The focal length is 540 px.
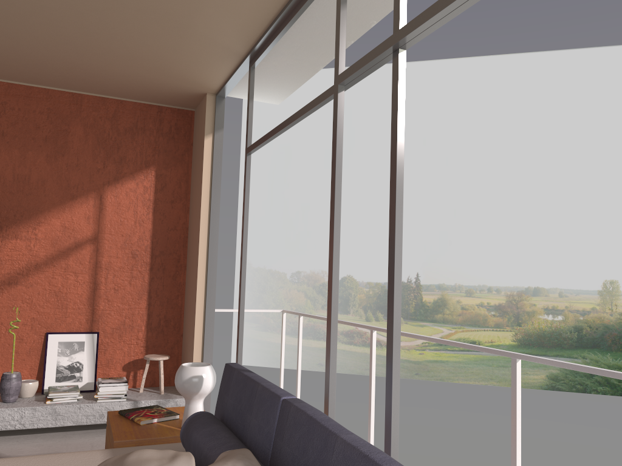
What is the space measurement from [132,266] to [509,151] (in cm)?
1818

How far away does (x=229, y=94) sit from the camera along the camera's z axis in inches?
206

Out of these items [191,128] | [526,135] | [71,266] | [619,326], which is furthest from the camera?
[526,135]

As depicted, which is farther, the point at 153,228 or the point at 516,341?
the point at 516,341

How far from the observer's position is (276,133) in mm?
3652

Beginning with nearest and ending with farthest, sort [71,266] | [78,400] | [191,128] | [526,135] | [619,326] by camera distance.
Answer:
[78,400], [71,266], [191,128], [619,326], [526,135]

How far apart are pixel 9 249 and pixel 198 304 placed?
1.80 meters

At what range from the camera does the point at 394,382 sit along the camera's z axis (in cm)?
214

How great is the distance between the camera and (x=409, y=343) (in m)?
21.0

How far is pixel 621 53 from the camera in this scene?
19.8m

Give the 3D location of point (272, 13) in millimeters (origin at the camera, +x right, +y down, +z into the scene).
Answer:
(-257, -1467, 3588)

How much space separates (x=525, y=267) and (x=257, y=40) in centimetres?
1830

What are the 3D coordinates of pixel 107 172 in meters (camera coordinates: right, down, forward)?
(-2.02, -0.60, 5.34)

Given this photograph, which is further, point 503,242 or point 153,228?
point 503,242

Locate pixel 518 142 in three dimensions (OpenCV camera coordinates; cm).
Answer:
(790, -346, 2053)

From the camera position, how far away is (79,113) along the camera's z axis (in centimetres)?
528

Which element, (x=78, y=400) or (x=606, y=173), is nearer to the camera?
(x=78, y=400)

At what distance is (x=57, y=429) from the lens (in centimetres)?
477

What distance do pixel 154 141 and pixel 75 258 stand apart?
140cm

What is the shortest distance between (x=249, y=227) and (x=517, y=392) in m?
21.1

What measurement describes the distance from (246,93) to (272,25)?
60.2 inches

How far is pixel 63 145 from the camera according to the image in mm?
5201

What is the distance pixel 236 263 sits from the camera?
23305 millimetres
